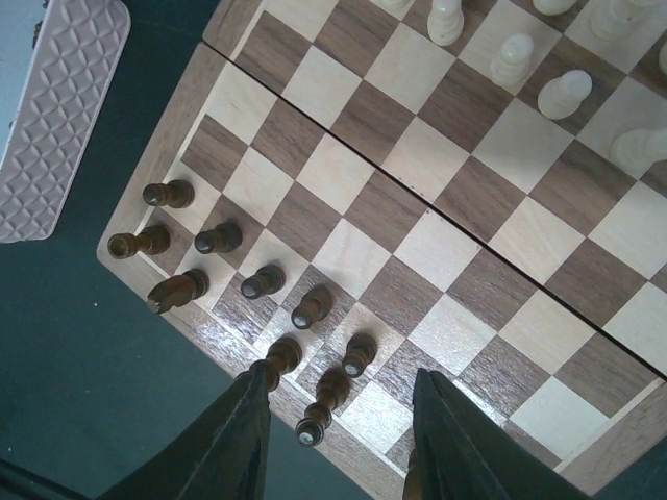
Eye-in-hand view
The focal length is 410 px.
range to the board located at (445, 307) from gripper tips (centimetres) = 11
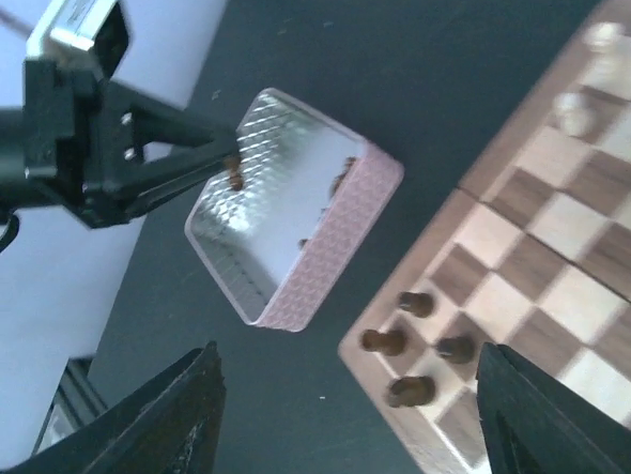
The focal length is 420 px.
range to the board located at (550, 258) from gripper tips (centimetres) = 17
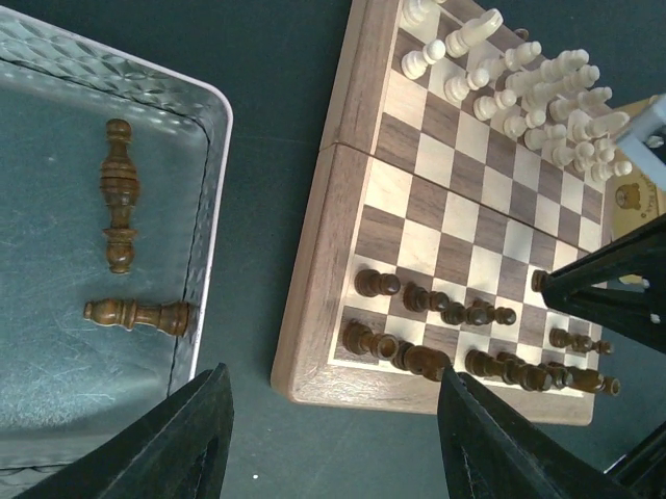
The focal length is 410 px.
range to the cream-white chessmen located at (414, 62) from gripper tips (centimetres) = 22
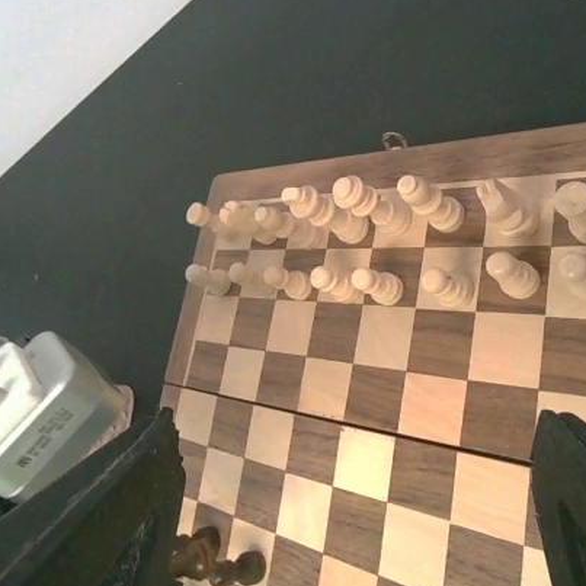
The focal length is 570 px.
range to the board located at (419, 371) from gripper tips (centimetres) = 17
